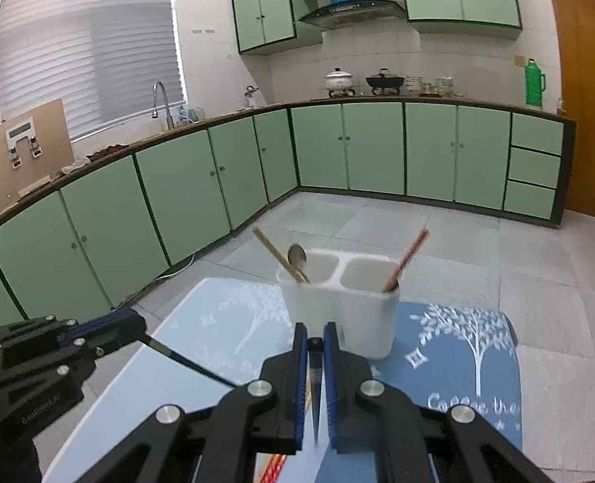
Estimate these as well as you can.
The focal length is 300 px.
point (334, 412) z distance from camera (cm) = 7
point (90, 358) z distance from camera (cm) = 12
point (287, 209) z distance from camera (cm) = 222
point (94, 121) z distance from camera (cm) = 146
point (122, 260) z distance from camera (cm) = 132
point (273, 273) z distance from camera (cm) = 150
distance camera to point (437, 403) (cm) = 28
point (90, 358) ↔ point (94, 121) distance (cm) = 200
